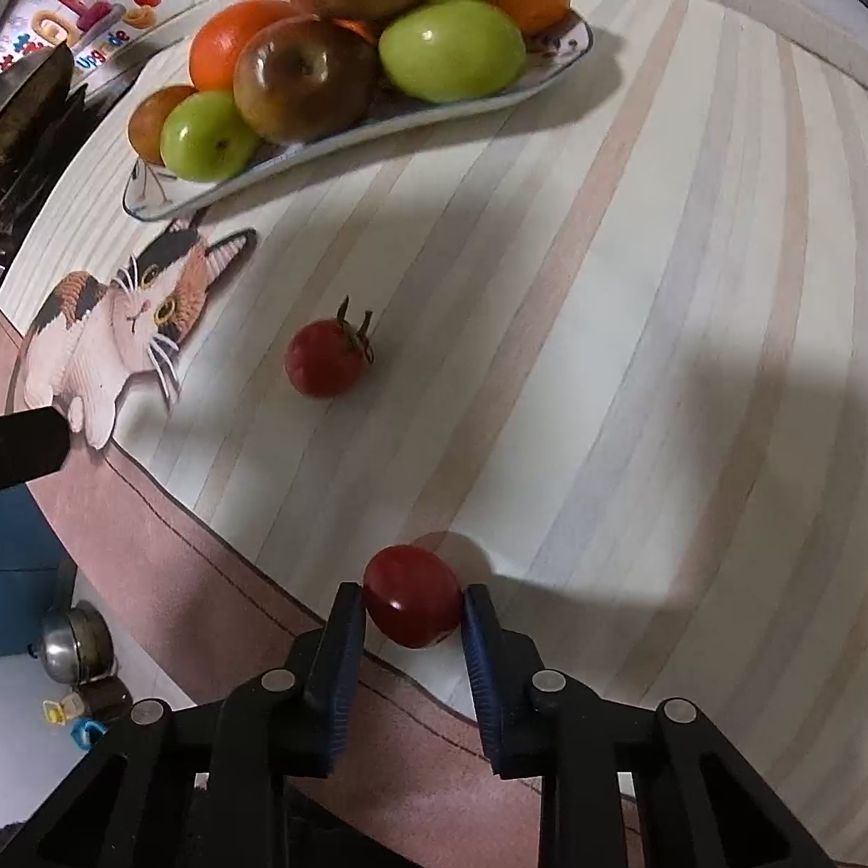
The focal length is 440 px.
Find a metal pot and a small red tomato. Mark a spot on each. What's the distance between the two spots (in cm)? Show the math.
Metal pot: pixel (76, 642), depth ≈ 87.0 cm
Small red tomato: pixel (412, 595), depth ≈ 11.5 cm
Offset across the image ≈ 97.8 cm
Depth offset = 87.0 - 11.5 = 75.5 cm
Distance = sqrt(offset across the image^2 + depth offset^2) = sqrt(97.8^2 + 75.5^2) = 123.6 cm
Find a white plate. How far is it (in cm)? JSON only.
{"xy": [151, 207], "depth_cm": 18.3}
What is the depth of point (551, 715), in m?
0.068
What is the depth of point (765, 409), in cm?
11.0
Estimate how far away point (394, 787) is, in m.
0.136
